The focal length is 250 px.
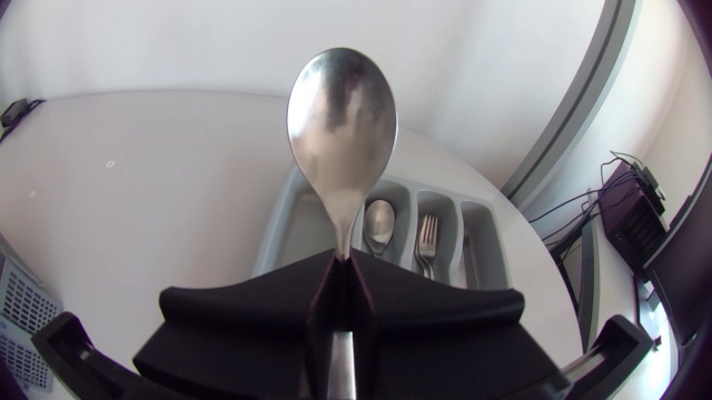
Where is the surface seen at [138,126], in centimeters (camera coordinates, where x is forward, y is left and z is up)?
(36.9, 41.5, 12.3)

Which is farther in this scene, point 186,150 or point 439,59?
point 439,59

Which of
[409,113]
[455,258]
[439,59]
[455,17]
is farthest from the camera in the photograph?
[409,113]

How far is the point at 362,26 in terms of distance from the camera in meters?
0.430

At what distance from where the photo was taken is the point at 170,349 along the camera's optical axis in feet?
0.106

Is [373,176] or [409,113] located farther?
[409,113]

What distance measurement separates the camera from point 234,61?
46.5cm

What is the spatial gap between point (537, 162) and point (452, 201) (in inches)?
10.21

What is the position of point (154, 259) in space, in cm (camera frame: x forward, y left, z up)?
(22.4, 22.4, -8.4)

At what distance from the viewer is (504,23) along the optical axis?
1.291ft

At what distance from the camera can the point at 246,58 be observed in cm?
46.4

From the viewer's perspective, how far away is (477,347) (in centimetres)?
3.7

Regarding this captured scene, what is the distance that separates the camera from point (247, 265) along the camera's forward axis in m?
0.256

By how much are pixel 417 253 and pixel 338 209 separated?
248 mm

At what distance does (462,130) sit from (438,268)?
45.7 centimetres

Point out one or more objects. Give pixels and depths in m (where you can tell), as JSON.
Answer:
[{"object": "spoon", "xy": [342, 111], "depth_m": 0.086}, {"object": "fork", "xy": [428, 236], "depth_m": 0.319}, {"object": "organizer", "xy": [283, 227]}]

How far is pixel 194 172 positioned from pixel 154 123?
19.2 centimetres

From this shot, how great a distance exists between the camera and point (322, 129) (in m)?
0.087
